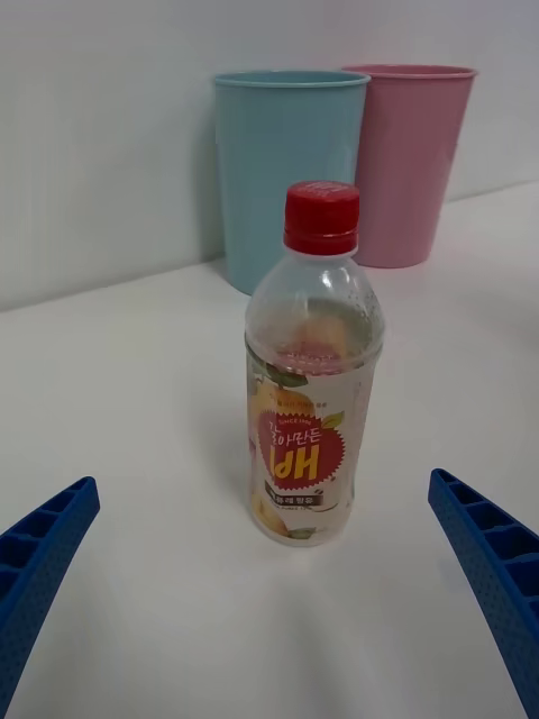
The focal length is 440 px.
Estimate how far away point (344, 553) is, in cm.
26.7
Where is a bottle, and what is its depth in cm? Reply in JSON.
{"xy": [313, 365], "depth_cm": 19.3}
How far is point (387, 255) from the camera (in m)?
0.582
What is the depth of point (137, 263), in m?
0.569
